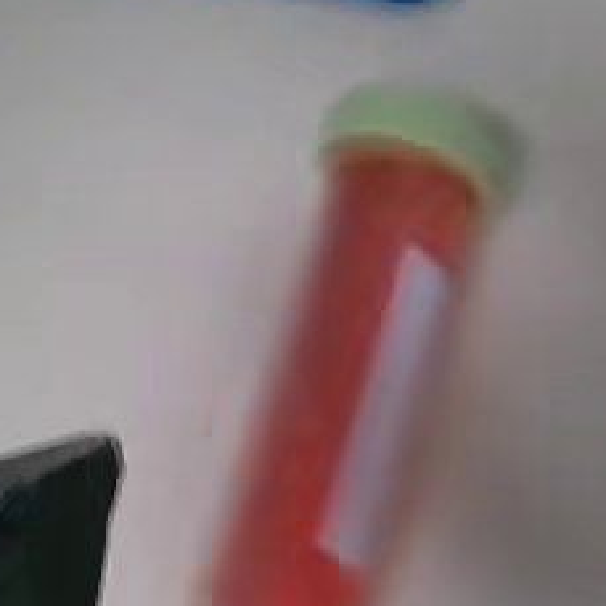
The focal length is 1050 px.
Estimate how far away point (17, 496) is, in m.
0.079
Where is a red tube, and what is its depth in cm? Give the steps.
Pixel: (334, 430)
Opposite edges: (269, 382), (422, 423)
Apparent span = sqrt((422 - 269)^2 + (423 - 382)^2) = 158 px
Physical span ≈ 2.8 cm
Depth = focal length * physical span / apparent span = 1050 * 2.8 / 158 = 18.6 cm
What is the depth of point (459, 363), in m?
0.204
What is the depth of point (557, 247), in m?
0.210
